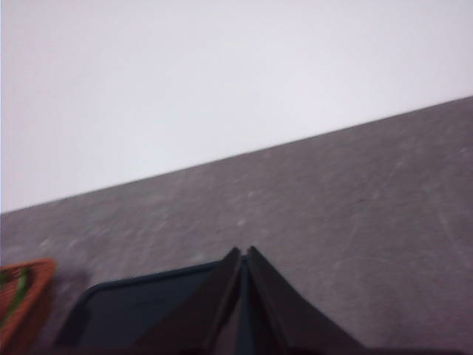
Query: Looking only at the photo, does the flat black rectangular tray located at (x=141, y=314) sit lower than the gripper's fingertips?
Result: Yes
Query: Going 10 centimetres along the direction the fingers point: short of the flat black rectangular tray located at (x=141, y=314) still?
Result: Yes
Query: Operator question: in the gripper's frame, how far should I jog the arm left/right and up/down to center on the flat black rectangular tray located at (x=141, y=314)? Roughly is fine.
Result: 13 centimetres to the left, 24 centimetres down
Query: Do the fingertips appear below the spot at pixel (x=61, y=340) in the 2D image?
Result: No
